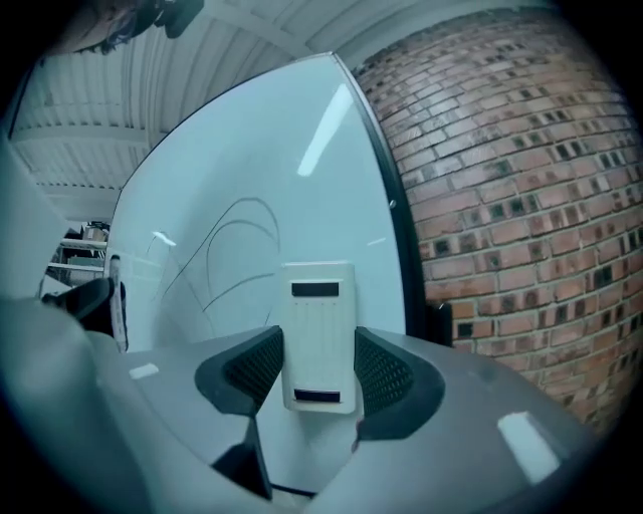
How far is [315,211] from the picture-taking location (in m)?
0.14

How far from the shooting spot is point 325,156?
0.495 ft

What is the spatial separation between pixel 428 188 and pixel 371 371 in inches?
21.48

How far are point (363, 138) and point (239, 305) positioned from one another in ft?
0.76

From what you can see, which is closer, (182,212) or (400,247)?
(400,247)

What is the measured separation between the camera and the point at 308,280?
0.322ft

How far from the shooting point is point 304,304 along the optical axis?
0.10m

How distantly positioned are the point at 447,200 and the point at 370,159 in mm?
410

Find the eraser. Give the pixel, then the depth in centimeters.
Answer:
(318, 337), 9.2 centimeters

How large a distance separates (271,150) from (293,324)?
20.2 centimetres

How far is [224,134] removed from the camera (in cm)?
20.3

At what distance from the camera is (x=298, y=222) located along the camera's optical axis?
145mm

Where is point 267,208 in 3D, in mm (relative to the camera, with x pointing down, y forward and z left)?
(-51, 156, 58)

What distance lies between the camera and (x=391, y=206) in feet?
0.42

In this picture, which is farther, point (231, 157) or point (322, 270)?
point (231, 157)

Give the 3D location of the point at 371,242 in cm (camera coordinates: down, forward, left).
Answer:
(-1.1, 12.9, -4.4)

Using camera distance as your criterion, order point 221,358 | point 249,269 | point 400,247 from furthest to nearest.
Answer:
point 249,269 → point 400,247 → point 221,358

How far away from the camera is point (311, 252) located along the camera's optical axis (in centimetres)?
13.8
